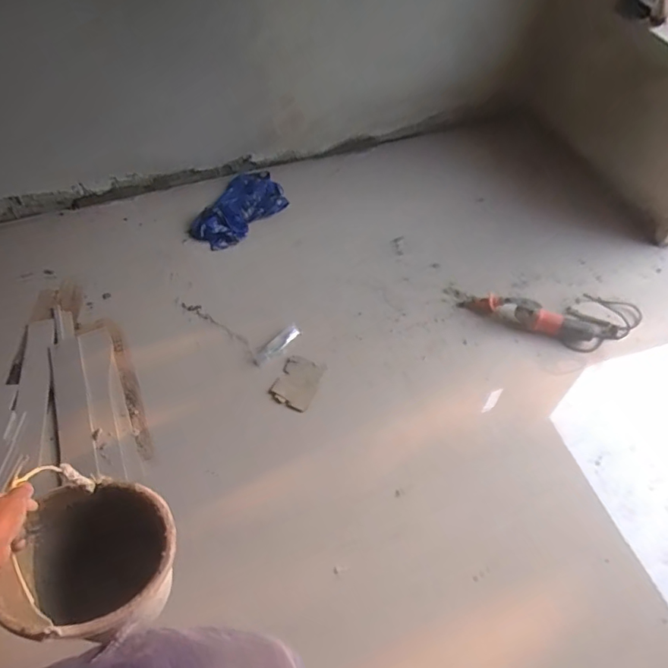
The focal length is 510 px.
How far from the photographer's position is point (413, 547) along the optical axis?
129.5 centimetres

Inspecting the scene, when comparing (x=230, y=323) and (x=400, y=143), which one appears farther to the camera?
(x=400, y=143)

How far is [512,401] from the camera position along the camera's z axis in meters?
1.594

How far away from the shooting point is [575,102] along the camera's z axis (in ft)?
6.583

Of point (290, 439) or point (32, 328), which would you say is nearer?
point (290, 439)

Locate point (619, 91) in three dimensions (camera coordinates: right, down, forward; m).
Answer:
(0.963, -0.813, 1.891)

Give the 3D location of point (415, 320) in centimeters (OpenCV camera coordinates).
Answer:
(27.7, -4.0, 178.7)

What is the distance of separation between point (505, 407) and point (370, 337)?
478 mm

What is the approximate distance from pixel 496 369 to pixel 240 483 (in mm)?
894

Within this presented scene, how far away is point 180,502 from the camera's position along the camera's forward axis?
4.441 ft

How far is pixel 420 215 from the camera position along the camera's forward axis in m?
2.095

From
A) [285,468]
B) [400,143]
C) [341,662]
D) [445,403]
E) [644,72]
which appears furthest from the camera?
[400,143]

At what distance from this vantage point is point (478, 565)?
127.8 centimetres

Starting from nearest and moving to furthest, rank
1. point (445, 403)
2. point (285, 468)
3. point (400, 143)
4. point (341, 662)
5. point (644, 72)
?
point (341, 662)
point (285, 468)
point (445, 403)
point (644, 72)
point (400, 143)

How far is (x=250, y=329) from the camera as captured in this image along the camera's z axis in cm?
172.7

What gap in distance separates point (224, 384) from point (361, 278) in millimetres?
662

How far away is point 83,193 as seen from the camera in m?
2.076

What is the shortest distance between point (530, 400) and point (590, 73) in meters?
1.213

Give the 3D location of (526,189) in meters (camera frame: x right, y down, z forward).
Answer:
(0.741, -0.552, 2.099)

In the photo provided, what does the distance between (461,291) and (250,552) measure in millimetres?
1159

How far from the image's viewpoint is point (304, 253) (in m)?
1.979

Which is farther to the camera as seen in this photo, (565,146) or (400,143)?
(400,143)

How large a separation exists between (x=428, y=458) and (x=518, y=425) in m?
0.302
